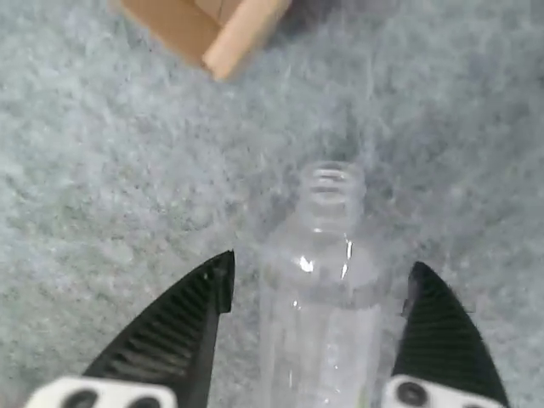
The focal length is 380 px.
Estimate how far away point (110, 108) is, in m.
0.125
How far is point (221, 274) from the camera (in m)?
0.119
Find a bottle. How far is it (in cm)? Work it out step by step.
Location: (321, 288)
Edges: (260, 284), (382, 285)
Span in pixels = √((382 - 260)² + (285 - 284)²) = 122 px
Real span ≈ 4.8 cm
Depth = focal length × real span / span in pixels = 380 × 4.8 / 122 = 15.0 cm
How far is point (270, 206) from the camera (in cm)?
13.6
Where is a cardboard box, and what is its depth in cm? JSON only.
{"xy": [206, 20], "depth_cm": 11.1}
